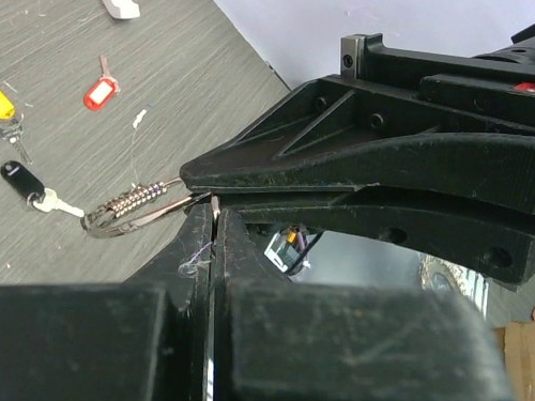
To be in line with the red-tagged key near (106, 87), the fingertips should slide one hundred thirty-five millimetres to the left.
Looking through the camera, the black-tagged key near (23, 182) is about four hundred sixteen millimetres away.
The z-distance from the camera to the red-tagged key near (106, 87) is five hundred eleven millimetres.
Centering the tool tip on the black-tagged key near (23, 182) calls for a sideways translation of one hundred ninety-three millimetres to the left.
